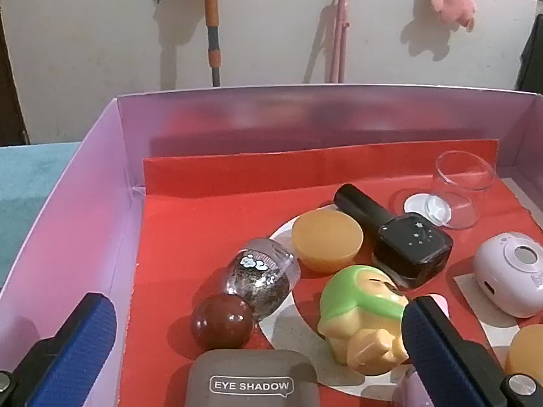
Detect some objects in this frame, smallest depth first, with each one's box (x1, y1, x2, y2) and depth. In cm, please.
- brown ball: [190, 293, 255, 351], 15.7 cm
- black nail polish bottle: [334, 184, 453, 289], 19.2 cm
- orange round cap: [291, 208, 364, 274], 20.1 cm

